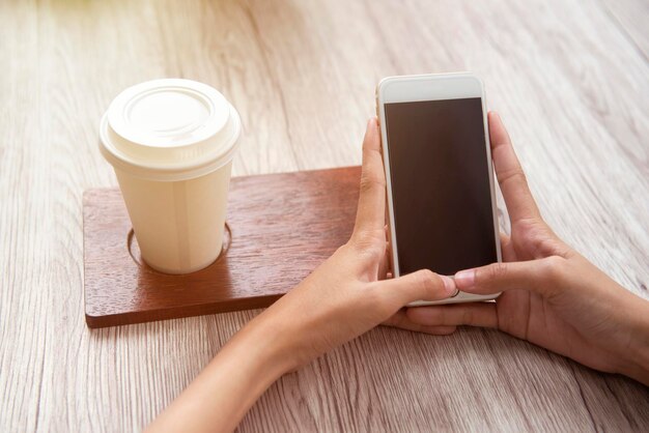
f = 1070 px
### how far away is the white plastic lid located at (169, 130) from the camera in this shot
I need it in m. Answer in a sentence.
From the viewpoint of this photo, the white plastic lid located at (169, 130) is 0.612 m away.

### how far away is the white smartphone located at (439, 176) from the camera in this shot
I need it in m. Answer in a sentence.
From the viewpoint of this photo, the white smartphone located at (439, 176) is 0.688 m away.

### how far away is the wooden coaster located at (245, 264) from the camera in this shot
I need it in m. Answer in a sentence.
From the viewpoint of this photo, the wooden coaster located at (245, 264) is 0.706 m away.

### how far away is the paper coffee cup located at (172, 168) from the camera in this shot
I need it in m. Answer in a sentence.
From the viewpoint of this photo, the paper coffee cup located at (172, 168) is 0.603 m away.

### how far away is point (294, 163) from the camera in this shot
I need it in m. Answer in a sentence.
From the viewpoint of this photo, point (294, 163) is 0.794 m away.

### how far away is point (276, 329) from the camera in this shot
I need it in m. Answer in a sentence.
From the viewpoint of this photo, point (276, 329) is 0.635 m away.

